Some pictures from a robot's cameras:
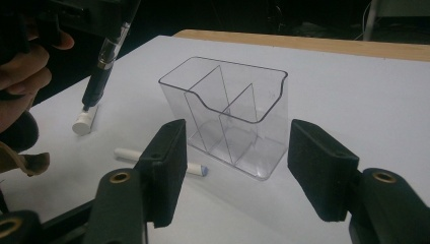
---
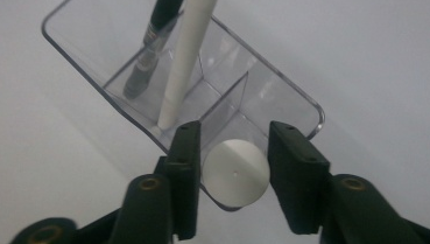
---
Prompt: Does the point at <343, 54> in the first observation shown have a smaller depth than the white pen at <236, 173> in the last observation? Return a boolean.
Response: False

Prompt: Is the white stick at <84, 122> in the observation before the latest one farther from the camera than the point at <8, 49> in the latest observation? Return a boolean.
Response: True

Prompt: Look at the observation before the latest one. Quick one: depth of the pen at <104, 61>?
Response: 17.1 centimeters

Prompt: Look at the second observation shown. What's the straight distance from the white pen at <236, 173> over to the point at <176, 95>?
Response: 8.5 centimeters

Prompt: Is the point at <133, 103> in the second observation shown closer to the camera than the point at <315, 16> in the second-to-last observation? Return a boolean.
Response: True

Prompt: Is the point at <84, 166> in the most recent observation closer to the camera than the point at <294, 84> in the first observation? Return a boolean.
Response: True

